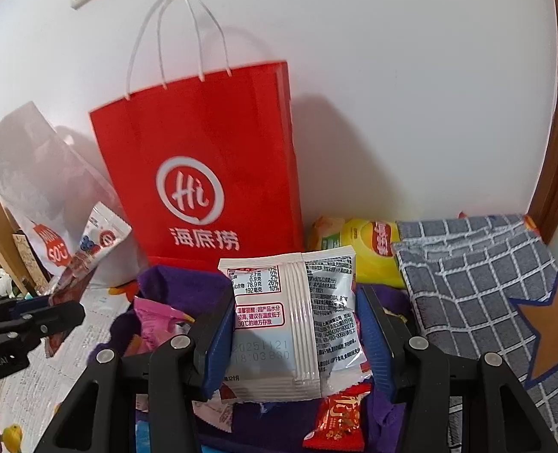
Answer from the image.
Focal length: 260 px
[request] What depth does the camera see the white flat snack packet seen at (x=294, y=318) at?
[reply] 10.0 cm
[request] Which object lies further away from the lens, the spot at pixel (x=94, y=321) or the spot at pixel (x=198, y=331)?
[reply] The spot at pixel (x=94, y=321)
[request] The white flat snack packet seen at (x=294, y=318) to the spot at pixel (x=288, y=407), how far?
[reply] 18.8 cm
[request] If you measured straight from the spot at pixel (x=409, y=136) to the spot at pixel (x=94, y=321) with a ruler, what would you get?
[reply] 54.6 cm
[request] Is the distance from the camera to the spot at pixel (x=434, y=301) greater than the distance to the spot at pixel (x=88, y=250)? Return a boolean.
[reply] True
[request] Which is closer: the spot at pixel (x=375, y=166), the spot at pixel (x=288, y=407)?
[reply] The spot at pixel (x=288, y=407)
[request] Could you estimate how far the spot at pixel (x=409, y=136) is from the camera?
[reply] 32.6 cm
